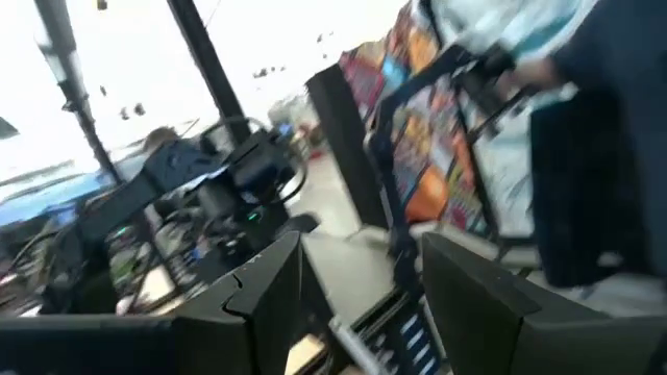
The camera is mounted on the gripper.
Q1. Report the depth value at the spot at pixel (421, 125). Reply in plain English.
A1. Roughly 242.0 cm from the viewpoint.

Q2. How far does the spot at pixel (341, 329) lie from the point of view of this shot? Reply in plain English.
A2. 66.2 cm.

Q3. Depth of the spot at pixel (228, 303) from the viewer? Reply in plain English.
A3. That's 6.1 cm.

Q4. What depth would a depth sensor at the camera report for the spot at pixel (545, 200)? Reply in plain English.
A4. It's roughly 100.0 cm from the lens.

